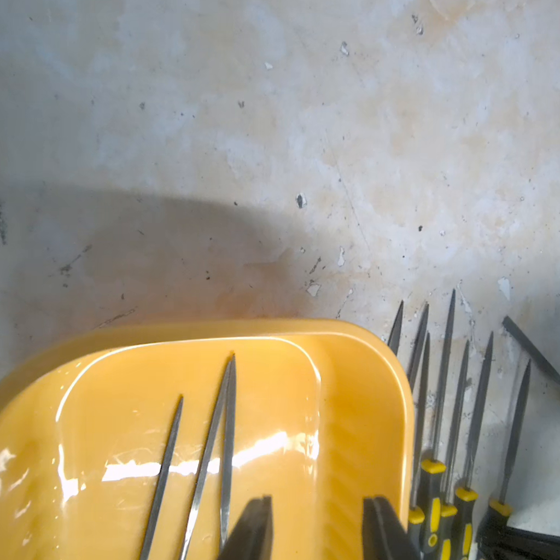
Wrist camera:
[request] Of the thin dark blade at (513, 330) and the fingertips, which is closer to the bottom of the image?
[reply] the fingertips
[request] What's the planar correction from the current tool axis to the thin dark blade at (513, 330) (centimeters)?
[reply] right 15 cm, then down 6 cm
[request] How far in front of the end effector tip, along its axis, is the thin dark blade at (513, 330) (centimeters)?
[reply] 19 cm
